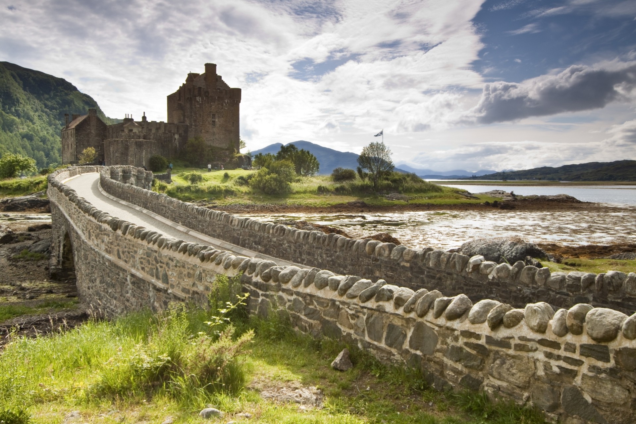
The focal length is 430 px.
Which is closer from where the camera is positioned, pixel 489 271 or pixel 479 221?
pixel 489 271

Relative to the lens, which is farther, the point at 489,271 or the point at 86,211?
the point at 86,211

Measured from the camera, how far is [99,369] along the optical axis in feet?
17.2

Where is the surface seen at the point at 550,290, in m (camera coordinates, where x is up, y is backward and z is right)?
(-1.25, -6.91, 3.71)

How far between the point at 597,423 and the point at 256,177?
174 ft

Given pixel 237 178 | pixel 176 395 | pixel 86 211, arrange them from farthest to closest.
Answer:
pixel 237 178
pixel 86 211
pixel 176 395

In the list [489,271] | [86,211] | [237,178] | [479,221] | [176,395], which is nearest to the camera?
[176,395]

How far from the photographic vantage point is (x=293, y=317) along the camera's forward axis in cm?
591

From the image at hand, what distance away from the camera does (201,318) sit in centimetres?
659

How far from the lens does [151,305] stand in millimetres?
9195

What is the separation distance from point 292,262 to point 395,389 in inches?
294

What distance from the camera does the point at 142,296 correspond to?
9594 mm

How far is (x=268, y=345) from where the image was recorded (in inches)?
226

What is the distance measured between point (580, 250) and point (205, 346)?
21.1 metres

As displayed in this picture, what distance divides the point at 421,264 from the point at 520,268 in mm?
1798

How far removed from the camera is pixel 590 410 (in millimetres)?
3389

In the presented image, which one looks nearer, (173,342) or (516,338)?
(516,338)

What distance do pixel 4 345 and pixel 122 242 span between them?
321 cm

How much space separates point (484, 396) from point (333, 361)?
167 cm

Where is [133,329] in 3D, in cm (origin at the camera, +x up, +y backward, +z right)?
(-197, -725, -309)

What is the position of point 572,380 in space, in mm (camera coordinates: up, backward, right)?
(-1346, -3459, 2037)

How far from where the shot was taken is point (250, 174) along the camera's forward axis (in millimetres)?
58562

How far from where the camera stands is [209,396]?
435cm
